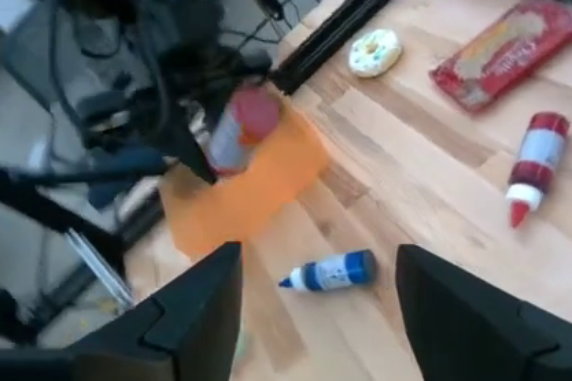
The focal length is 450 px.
Would tapping the white doughnut from the right move it closer to the middle of the image?
A. yes
B. no
-> A
If you packed items into a bag while scanning the picture left to right, would the white doughnut go in after the red sauce bottle located at column 542, row 147?
A. no
B. yes
-> A
If image x increased to the left instead, would the x of the red sauce bottle located at column 542, row 147 minus the x of the blue bottle located at column 347, row 270 be negative or positive?
A. positive
B. negative
-> B
A gripper starting at the camera moves straight at a fixed speed. Which of the white doughnut or the red sauce bottle located at column 542, row 147 takes less time to reach?
A. the white doughnut
B. the red sauce bottle
-> B
